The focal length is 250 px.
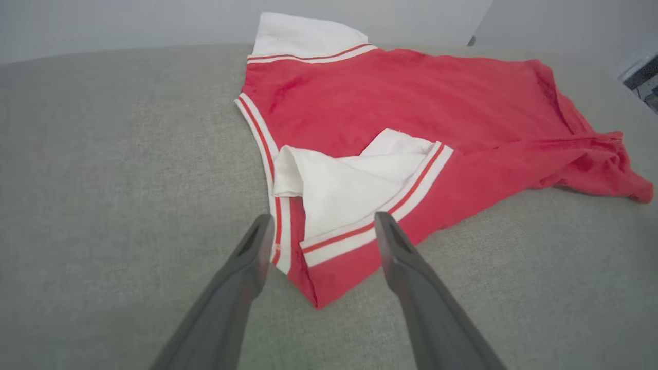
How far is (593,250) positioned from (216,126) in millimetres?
368

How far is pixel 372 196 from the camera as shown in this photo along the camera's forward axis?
18.1 cm

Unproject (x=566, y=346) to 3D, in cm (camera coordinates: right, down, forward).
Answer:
(18.6, 13.2, 18.0)

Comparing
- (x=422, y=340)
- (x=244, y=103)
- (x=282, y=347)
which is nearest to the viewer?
(x=422, y=340)

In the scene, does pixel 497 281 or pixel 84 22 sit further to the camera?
pixel 84 22

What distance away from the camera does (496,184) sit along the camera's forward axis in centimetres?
21.4

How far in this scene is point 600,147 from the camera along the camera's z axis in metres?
0.265

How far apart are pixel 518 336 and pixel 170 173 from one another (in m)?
0.292

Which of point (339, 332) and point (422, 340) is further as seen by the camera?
point (339, 332)

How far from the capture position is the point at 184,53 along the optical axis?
285mm

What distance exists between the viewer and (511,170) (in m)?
0.219

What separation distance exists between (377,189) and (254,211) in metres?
0.093

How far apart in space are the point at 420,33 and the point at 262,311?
66.8 centimetres

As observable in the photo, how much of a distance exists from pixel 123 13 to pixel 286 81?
0.350m

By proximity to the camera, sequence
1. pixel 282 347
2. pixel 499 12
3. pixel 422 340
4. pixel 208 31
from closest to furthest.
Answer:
pixel 422 340
pixel 282 347
pixel 208 31
pixel 499 12

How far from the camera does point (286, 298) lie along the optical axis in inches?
6.50

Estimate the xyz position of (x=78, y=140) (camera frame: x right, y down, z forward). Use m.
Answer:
(-0.212, -0.031, 0.203)

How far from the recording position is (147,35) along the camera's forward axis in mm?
418

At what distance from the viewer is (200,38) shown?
1.483 ft

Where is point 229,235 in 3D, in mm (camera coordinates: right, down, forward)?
(-70, 41, 178)

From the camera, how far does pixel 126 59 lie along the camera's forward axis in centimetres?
26.7

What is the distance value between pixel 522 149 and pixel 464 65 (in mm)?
163

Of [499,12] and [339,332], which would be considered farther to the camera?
[499,12]
